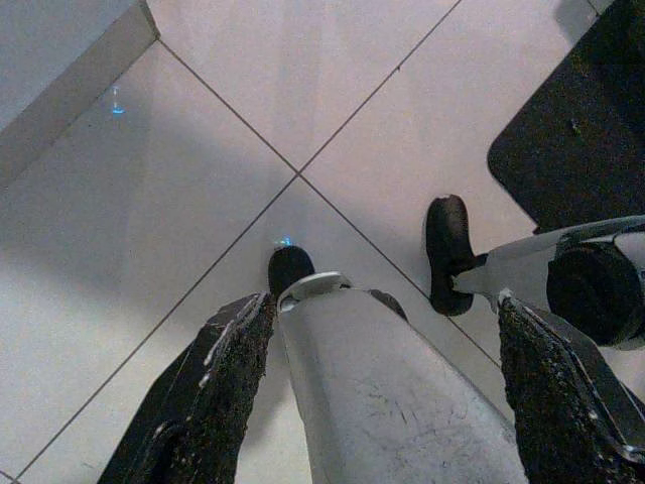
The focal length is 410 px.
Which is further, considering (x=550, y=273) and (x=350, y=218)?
(x=350, y=218)

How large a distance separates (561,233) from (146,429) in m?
0.434

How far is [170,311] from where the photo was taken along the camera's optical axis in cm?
60.7

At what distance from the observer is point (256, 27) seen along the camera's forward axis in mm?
606

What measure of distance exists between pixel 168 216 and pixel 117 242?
0.263 feet

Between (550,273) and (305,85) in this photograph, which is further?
(305,85)

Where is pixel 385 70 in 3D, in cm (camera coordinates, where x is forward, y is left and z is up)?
(64.8, -9.3, 27.0)

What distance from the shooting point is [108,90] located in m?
0.571

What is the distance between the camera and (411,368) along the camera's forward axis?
14.6cm

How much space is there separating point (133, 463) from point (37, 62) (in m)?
0.489

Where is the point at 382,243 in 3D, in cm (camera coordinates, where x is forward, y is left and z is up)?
(66.7, -9.0, -0.4)

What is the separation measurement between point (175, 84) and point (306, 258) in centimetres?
31.7

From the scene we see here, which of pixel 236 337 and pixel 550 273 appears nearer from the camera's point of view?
pixel 236 337

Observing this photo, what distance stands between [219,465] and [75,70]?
1.754 feet

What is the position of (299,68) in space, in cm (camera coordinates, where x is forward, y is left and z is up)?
(62.2, 4.0, 26.2)

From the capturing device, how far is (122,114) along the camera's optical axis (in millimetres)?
578

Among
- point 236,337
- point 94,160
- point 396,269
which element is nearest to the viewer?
point 236,337

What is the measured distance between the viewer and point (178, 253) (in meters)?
0.605

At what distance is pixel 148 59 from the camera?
1.907 ft

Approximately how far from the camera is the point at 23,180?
0.556 metres

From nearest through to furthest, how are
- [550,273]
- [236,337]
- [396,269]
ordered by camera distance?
[236,337] < [550,273] < [396,269]

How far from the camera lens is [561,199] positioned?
2.368 feet

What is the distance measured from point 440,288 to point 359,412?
57.6cm
